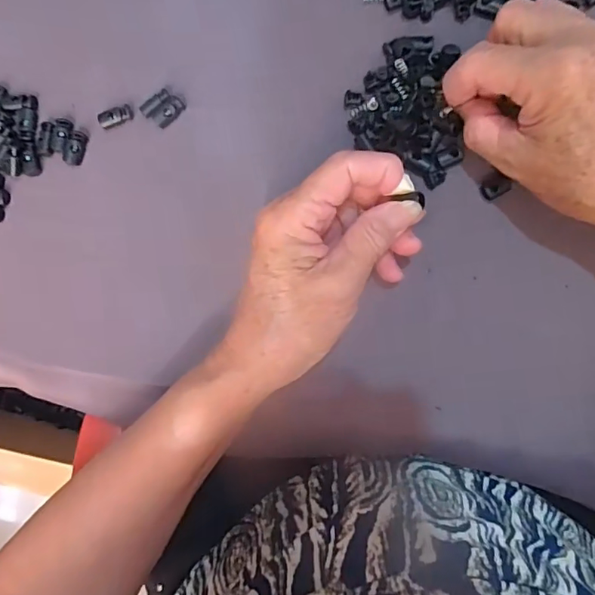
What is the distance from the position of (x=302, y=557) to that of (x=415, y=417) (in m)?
0.102

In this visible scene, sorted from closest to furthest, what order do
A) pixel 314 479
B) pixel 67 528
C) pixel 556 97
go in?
1. pixel 556 97
2. pixel 67 528
3. pixel 314 479

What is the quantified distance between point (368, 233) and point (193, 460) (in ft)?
0.481

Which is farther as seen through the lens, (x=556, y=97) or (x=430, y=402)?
(x=430, y=402)

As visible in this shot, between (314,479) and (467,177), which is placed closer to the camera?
(467,177)

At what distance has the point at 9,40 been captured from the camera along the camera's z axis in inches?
13.29

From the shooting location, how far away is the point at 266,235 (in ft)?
0.769

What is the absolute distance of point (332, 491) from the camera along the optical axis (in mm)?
313

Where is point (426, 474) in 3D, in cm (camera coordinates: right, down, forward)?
(7.9, 10.9, 30.9)

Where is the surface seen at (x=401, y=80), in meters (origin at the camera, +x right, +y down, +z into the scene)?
(0.060, -0.126, 0.292)

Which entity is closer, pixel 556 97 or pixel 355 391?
pixel 556 97

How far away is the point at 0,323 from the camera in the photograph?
31.8cm

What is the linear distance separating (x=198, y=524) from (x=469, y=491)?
21.6 centimetres

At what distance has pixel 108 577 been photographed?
261 millimetres

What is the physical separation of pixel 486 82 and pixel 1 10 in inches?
12.62

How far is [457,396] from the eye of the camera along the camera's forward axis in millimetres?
286

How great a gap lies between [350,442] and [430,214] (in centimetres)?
14.8

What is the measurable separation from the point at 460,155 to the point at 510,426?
15.7 centimetres

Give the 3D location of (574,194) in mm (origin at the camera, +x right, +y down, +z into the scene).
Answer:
(131, -49, 237)

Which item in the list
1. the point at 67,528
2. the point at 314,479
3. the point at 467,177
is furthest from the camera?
the point at 314,479

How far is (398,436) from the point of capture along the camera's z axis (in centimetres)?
29.5

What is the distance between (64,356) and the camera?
311 mm

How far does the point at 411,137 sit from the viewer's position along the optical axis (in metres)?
0.289
